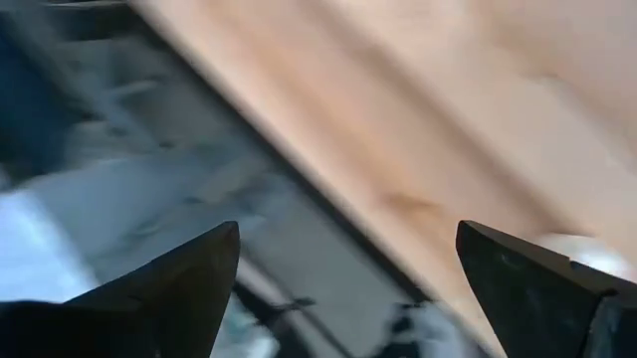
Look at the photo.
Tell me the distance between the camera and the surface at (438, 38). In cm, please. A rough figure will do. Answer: 15 cm.
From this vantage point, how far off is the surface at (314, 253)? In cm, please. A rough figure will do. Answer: 27 cm.
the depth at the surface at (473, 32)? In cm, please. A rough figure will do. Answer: 15 cm.
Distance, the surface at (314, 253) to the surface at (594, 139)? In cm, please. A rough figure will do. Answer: 20 cm.
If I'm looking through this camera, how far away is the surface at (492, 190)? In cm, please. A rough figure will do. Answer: 17 cm.
